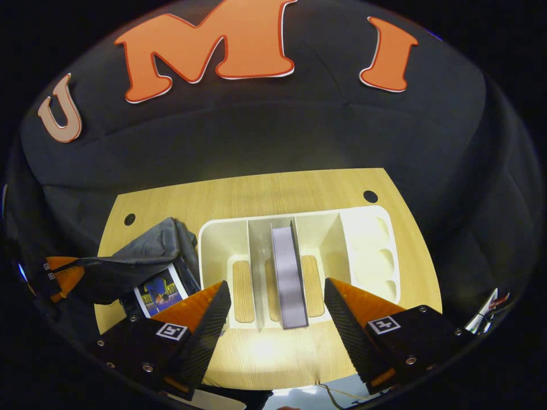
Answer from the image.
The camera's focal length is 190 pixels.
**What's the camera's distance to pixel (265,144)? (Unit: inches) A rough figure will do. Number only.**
19

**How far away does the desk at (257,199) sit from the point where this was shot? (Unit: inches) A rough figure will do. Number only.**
22

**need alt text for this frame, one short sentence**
Fisheye view of a gripper above a table with a divided organizer.

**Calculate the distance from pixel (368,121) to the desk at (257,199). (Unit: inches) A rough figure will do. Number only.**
16

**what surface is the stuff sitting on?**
a light wood tabletop

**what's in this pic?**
A wide-angle view past black and orange gripper fingers shows a cream compartment tray holding a long grey box, a dark grey item to its left, and orange letters on a dark backdrop.

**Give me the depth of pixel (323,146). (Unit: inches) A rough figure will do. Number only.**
20

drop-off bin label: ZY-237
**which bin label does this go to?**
ZY-237

